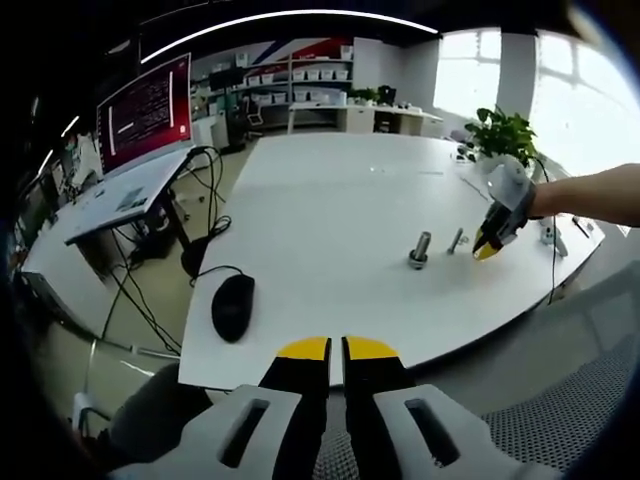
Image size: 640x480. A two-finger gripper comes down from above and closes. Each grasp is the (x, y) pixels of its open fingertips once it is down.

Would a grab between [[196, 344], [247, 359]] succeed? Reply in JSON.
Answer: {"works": false, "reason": "misses"}

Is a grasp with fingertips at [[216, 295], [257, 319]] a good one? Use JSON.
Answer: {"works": true}

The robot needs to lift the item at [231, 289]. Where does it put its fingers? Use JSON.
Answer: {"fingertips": [[211, 302], [262, 297]]}

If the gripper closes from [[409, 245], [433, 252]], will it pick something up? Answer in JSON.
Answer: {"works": true}

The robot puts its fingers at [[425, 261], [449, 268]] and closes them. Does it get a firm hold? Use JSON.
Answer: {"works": false, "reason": "misses"}

